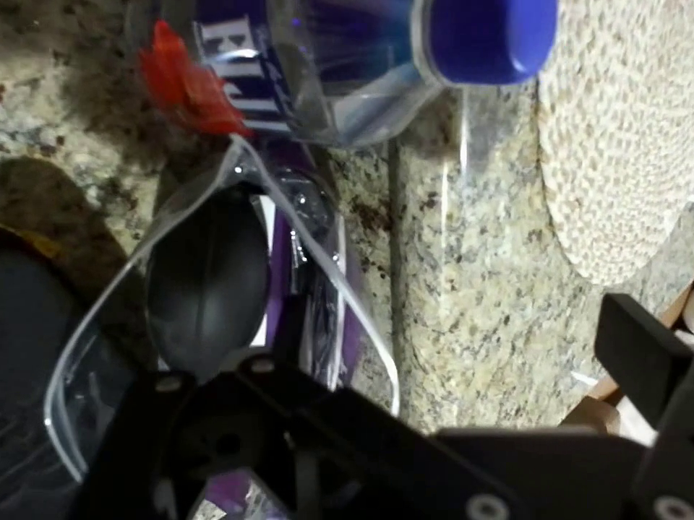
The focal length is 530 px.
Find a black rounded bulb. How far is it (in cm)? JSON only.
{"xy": [207, 285], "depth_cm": 21.1}
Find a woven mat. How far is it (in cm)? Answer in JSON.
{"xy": [623, 131], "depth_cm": 35.1}
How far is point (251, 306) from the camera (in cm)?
22.4
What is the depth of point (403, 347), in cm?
28.5
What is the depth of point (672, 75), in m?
0.386
